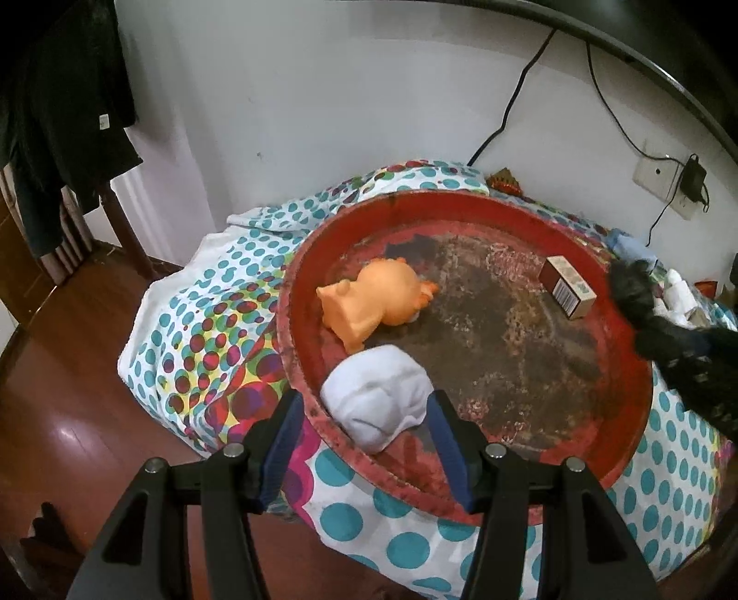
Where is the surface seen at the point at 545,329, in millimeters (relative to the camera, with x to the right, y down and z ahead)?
(164, 9, 218)

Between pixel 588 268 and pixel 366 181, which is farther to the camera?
pixel 366 181

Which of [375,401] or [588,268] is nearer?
[375,401]

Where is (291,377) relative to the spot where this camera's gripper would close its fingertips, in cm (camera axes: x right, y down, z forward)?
(-4.0, -0.2, 2.0)

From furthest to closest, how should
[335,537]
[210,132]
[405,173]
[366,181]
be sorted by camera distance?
[210,132] > [366,181] > [405,173] > [335,537]

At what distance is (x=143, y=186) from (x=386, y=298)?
113.6 centimetres

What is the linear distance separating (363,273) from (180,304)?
0.35m

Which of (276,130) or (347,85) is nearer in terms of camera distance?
(347,85)

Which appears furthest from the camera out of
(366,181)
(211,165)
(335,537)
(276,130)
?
(211,165)

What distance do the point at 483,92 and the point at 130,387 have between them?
2.364ft

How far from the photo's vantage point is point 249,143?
513mm

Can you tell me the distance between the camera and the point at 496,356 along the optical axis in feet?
0.66

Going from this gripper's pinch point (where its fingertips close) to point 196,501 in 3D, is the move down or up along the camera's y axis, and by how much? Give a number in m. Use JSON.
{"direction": "down", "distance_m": 0.020}

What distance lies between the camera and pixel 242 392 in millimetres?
183

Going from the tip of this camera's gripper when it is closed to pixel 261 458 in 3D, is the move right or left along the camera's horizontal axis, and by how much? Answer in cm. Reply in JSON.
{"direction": "left", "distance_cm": 3.0}

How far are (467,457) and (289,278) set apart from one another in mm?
170

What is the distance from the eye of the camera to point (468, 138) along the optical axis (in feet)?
1.22

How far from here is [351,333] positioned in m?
0.18

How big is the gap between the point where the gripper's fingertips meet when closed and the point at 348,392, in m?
0.01

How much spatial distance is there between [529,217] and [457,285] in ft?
0.47

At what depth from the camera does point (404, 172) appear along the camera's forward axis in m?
0.36

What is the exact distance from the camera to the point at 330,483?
0.478 ft

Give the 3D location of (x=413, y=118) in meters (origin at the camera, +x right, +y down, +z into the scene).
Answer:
(0.082, -0.331, 0.379)

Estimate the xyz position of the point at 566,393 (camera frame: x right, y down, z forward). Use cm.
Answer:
(16.0, 5.8, 17.7)

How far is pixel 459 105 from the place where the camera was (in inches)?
13.09

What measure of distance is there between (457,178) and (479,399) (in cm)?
31.7

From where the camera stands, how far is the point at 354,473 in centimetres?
14.9
